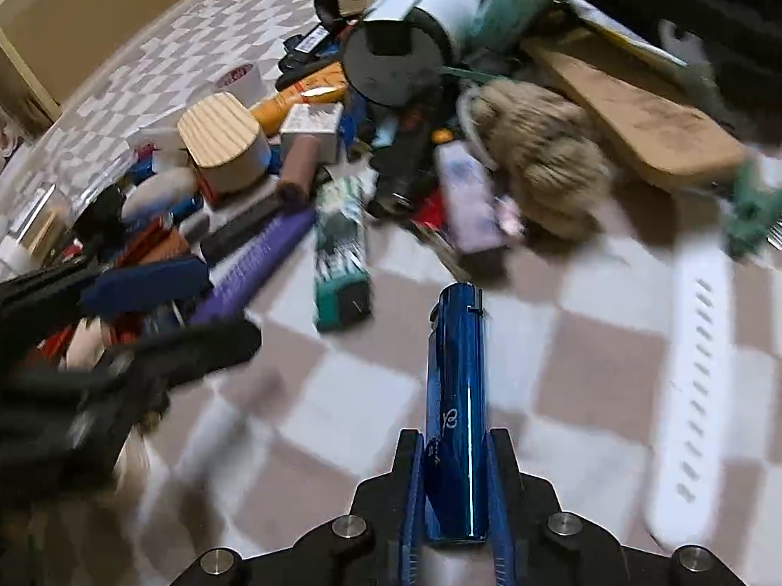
Prompt: How much jaw opening does the glossy blue lighter require in inches?
Response: It's about 0.7 inches across.

Prompt: Estimate depth: the checkered bedcover. (Unit: inches)
Response: Close to 5.3 inches.

Prompt: Tell me the distance between the camera and the white perforated strap. (Unit: inches)
Response: 4.7 inches.

